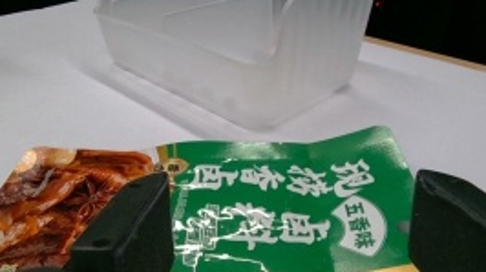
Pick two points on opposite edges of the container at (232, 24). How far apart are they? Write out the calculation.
Physical span: about 22.6 cm
Opposite edges: (99, 18), (356, 53)
Span in the image = sqrt((356 - 99)^2 + (53 - 18)^2) = 259 px
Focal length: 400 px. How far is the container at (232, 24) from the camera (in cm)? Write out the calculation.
Depth = focal length * physical span / span in the image = 400 * 22.6 / 259 = 34.9 cm
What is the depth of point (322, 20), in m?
0.263
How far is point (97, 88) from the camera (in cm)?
35.0
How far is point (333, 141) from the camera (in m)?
0.249
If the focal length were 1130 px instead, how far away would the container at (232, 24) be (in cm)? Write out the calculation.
Depth = focal length * physical span / span in the image = 1130 * 22.6 / 259 = 98.6 cm
